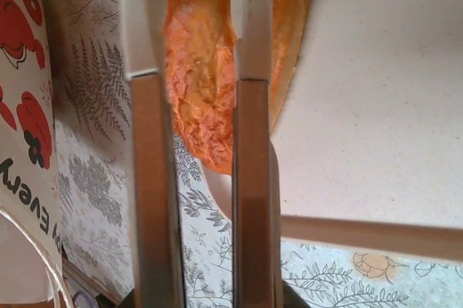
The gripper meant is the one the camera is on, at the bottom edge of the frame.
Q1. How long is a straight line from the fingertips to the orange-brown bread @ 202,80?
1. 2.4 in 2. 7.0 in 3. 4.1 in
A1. 3. 4.1 in

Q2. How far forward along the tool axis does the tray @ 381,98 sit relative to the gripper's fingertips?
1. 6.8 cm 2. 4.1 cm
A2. 1. 6.8 cm

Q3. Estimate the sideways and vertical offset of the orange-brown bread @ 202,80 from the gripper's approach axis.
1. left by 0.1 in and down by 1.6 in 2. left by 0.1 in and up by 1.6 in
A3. 2. left by 0.1 in and up by 1.6 in

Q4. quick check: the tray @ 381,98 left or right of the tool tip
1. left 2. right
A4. 2. right

